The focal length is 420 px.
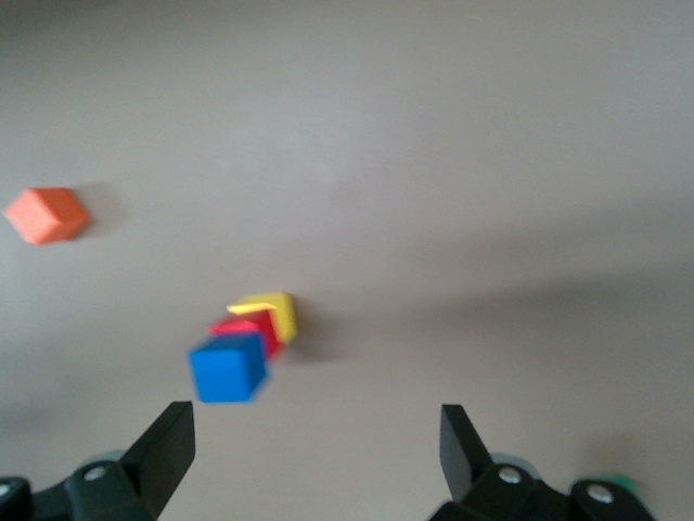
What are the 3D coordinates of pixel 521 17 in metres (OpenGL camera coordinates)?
(0.163, 0.232, -0.396)

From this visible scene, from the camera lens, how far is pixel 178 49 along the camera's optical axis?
46.6cm

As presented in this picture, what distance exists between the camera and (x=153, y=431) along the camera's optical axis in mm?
127

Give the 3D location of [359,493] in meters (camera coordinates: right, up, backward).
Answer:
(0.012, -0.293, -0.528)

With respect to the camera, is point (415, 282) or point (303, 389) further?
point (303, 389)

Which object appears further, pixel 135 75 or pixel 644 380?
pixel 135 75

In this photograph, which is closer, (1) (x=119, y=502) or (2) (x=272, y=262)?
(1) (x=119, y=502)

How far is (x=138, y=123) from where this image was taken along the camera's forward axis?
49.2 centimetres

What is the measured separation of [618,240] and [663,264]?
48mm

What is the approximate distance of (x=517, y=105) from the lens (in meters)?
0.411

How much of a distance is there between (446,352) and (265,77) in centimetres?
36.3

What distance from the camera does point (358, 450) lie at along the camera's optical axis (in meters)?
0.517

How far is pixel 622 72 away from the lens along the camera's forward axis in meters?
0.388

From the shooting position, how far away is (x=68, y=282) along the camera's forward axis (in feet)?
1.820

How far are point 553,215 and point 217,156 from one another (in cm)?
37.1

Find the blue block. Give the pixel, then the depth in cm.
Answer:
[227, 367], 34.9 cm

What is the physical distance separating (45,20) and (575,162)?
61.6 cm

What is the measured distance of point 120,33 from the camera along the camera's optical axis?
0.476 m
